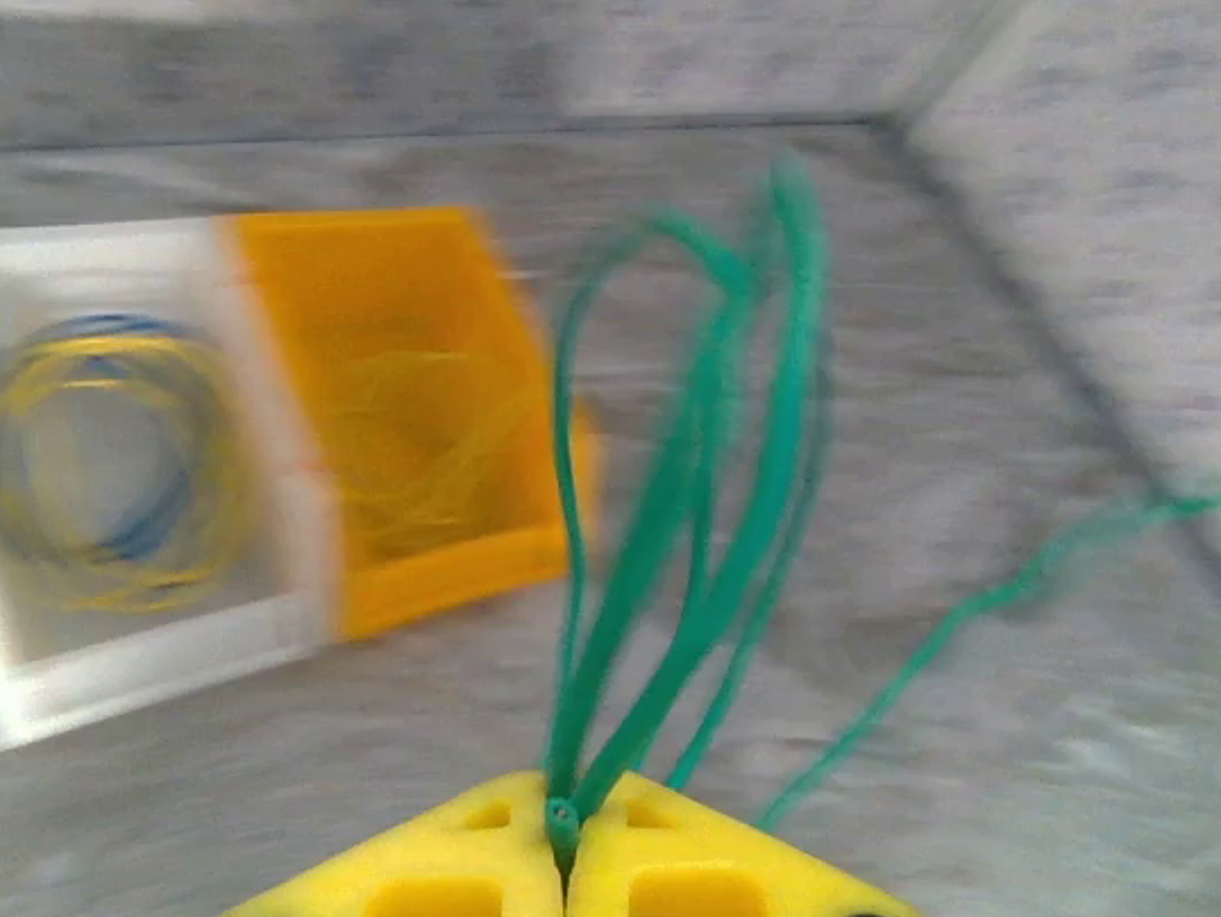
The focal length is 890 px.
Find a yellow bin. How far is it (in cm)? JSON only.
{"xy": [411, 357], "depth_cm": 42.6}
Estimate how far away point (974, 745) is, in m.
0.496
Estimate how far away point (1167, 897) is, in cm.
49.5
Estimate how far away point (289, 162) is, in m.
0.513
